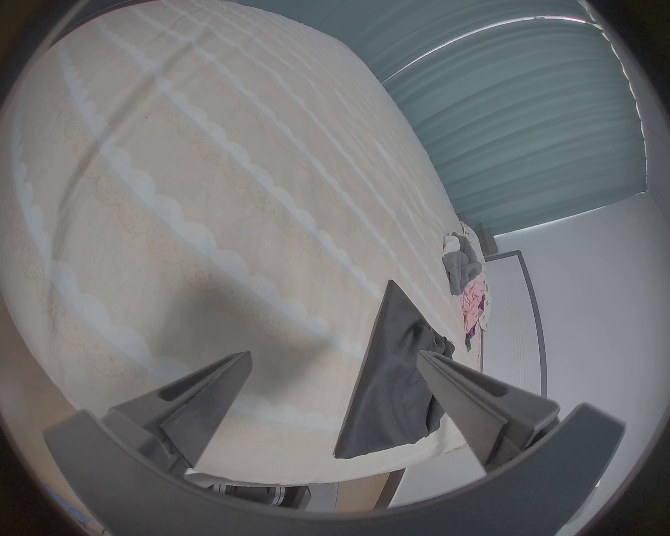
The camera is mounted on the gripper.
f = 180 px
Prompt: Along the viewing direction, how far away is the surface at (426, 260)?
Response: Approximately 39.1 centimeters.

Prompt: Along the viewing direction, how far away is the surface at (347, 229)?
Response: Approximately 20.7 centimeters.

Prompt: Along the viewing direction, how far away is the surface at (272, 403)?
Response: Approximately 10.8 centimeters.

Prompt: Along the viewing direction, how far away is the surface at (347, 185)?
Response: Approximately 22.6 centimeters.

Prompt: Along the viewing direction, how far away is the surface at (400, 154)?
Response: Approximately 46.0 centimeters.

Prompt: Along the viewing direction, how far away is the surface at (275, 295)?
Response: Approximately 13.1 centimeters.

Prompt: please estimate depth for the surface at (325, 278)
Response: Depth: 17.0 centimeters.

